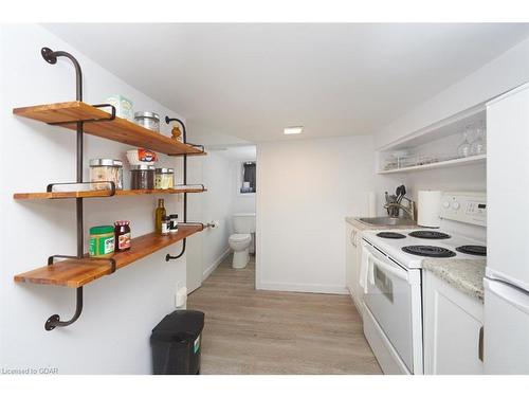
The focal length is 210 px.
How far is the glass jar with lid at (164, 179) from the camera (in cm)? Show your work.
Edges: (164, 167), (164, 189)
Physical size ≈ 12.4 cm
Apparent size = 189 - 167 = 22 px
Depth = focal length × physical size / apparent size = 210 × 12.4 / 22 = 118.4 cm
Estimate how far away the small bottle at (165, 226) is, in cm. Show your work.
Edges: (165, 215), (165, 234)
Physical size ≈ 12.4 cm
Apparent size = 234 - 215 = 19 px
Depth = focal length × physical size / apparent size = 210 × 12.4 / 19 = 137.1 cm
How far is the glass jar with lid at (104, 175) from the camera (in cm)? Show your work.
Edges: (89, 174), (123, 174)
Physical size ≈ 14.0 cm
Apparent size = 123 - 89 = 34 px
Depth = focal length × physical size / apparent size = 210 × 14.0 / 34 = 86.5 cm
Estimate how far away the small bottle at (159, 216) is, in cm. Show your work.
Edges: (160, 198), (160, 233)
Physical size ≈ 23.8 cm
Apparent size = 233 - 198 = 35 px
Depth = focal length × physical size / apparent size = 210 × 23.8 / 35 = 142.8 cm
